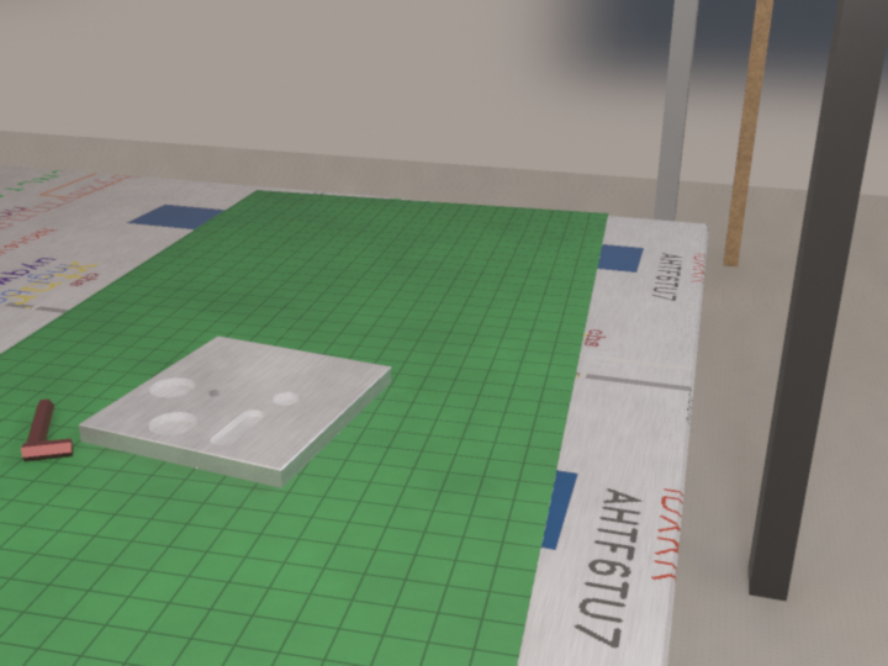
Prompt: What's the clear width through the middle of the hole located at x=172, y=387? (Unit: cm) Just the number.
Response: 2.4

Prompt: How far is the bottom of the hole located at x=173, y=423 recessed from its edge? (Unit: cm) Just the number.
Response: 0.5

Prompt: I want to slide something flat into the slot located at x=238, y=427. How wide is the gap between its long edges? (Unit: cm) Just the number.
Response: 1.2

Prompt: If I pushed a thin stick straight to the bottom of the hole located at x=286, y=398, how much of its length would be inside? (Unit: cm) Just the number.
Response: 0.4

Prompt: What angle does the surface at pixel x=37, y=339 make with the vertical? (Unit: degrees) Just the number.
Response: 88

